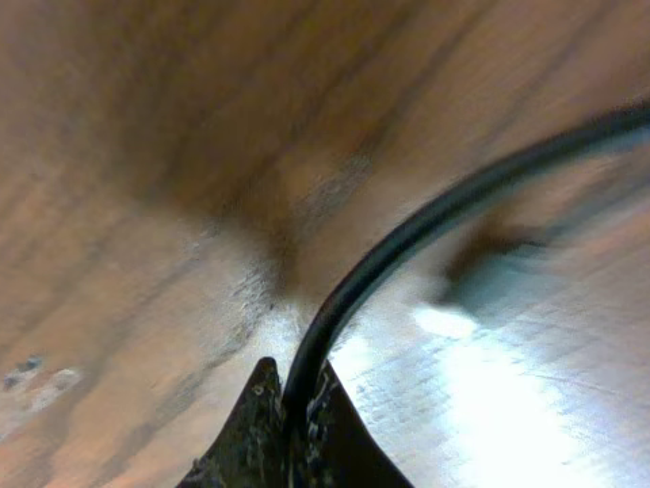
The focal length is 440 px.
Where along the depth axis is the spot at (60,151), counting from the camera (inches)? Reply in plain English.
Relative to the camera, the spot at (60,151) sits at a depth of 3.9 in.
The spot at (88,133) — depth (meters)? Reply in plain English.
The spot at (88,133) has a depth from the camera of 0.096 m.
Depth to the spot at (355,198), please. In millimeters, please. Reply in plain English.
The spot at (355,198) has a depth from the camera of 100 mm.
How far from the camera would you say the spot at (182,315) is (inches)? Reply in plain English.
The camera is separated from the spot at (182,315) by 4.5 in.
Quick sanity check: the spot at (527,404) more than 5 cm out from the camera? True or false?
True.
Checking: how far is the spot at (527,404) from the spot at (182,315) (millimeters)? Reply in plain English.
A string stretched from the spot at (527,404) to the spot at (182,315) would measure 93 mm.
